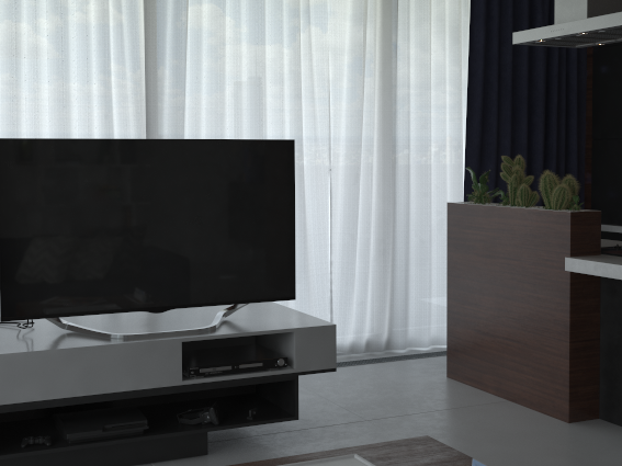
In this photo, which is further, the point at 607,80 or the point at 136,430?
the point at 607,80

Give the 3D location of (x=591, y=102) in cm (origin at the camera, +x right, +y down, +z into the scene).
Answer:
(188, -87, 640)

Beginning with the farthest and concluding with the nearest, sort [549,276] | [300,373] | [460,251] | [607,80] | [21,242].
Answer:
[607,80] > [460,251] > [549,276] > [300,373] > [21,242]

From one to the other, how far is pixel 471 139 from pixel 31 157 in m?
3.13

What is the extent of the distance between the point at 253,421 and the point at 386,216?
2.20 m

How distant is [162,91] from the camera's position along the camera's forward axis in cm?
534

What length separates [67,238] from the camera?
3.84 meters

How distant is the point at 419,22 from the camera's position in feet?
19.5

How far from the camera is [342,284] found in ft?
19.2

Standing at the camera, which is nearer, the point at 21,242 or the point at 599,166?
the point at 21,242

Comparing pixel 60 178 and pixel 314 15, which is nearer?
pixel 60 178

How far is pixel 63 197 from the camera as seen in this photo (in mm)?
3822

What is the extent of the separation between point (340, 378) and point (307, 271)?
2.35 feet

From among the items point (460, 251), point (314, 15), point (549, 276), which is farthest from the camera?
point (314, 15)

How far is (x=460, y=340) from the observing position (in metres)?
5.19

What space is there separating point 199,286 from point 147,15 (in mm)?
1872

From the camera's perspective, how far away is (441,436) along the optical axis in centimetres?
421

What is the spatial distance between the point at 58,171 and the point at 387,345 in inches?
111

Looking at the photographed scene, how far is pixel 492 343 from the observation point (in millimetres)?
4922

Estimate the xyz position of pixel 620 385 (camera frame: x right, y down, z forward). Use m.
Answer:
(1.39, 0.68, 4.33)

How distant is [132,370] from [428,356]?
99.1 inches

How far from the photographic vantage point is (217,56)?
5.39 metres

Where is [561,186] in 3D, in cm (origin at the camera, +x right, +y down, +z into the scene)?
(115, -21, 443)
